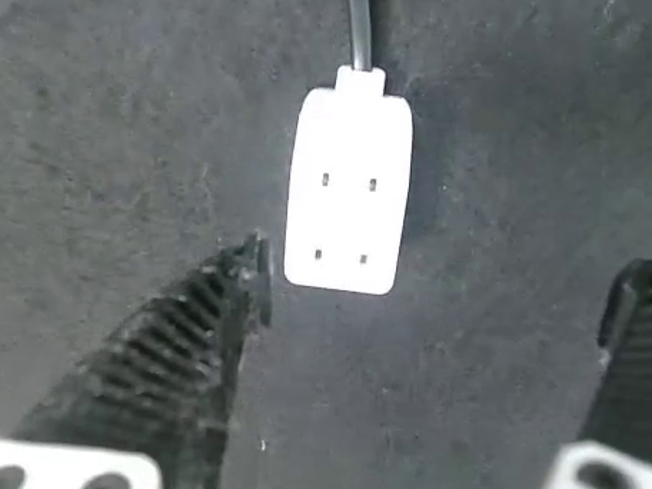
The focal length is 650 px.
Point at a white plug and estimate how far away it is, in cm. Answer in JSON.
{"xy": [353, 135], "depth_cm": 15.9}
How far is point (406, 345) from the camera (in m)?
0.211
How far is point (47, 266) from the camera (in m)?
0.203
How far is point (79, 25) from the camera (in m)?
0.166
